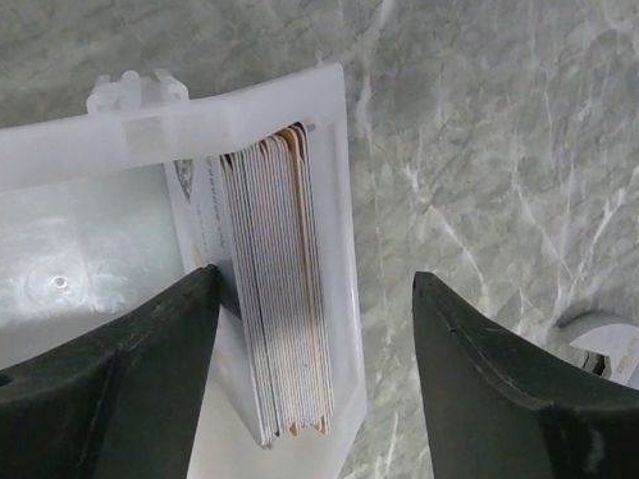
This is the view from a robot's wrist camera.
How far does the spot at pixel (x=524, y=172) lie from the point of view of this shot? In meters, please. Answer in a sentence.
The estimated depth of the spot at pixel (x=524, y=172) from the camera is 0.224 m.
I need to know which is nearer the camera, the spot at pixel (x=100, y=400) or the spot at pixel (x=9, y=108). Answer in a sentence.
In this photo, of the spot at pixel (x=100, y=400) and the spot at pixel (x=9, y=108), the one closer to the camera is the spot at pixel (x=100, y=400).
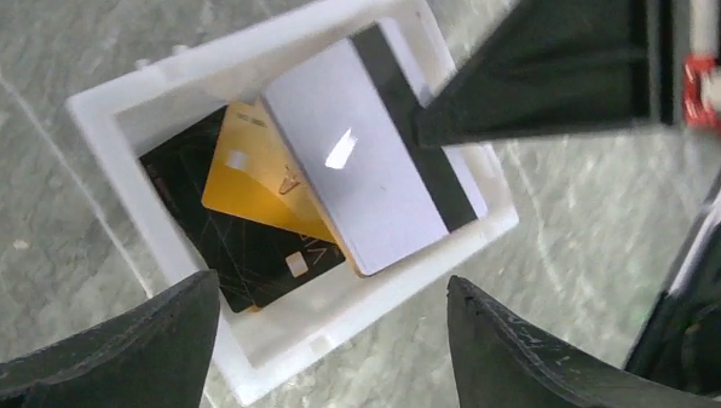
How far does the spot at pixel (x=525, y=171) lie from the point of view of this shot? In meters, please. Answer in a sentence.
The estimated depth of the spot at pixel (x=525, y=171) from the camera is 0.341 m.
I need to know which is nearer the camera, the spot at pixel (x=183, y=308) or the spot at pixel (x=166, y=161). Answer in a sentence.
In this photo, of the spot at pixel (x=183, y=308) and the spot at pixel (x=166, y=161), the one closer to the camera is the spot at pixel (x=183, y=308).
